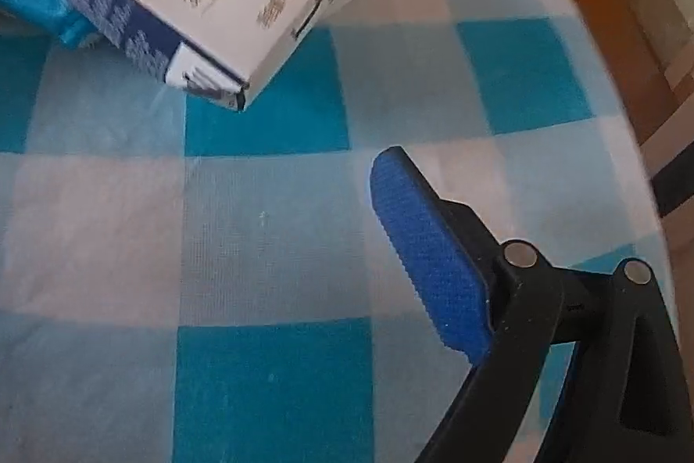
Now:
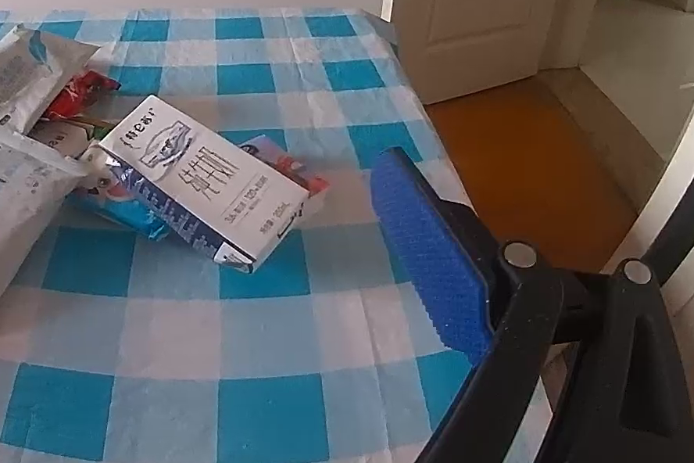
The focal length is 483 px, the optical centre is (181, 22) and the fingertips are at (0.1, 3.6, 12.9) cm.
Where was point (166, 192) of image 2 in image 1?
out of view
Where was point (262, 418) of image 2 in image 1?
[256, 404]
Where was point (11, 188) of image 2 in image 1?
out of view
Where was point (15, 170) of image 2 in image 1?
out of view
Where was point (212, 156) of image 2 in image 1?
out of view
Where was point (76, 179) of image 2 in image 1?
out of view
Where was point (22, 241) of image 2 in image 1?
out of view
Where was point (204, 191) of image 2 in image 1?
out of view
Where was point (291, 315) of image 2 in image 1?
[315, 193]
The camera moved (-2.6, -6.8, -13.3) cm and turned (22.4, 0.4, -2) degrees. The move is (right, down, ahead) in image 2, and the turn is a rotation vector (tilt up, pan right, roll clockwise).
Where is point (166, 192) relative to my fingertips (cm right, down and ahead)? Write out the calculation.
In image 1: out of view, so can't triangulate
Depth by eye: about 27.6 cm
Right of the camera: about -0.9 cm
Down from the camera: about 10.1 cm
Offset = (right, down, depth) - fingertips = (-0.9, 10.1, 27.6) - (0.1, 3.6, 12.9) = (-1.0, 6.5, 14.7) cm
Between the fingers? no
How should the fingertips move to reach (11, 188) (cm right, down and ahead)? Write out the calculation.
In image 1: out of view, so can't triangulate
Depth by eye: about 29.7 cm
Right of the camera: about -11.4 cm
Down from the camera: about 11.2 cm
Offset = (right, down, depth) - fingertips = (-11.4, 11.2, 29.7) - (0.1, 3.6, 12.9) = (-11.5, 7.6, 16.8) cm
Between the fingers? no
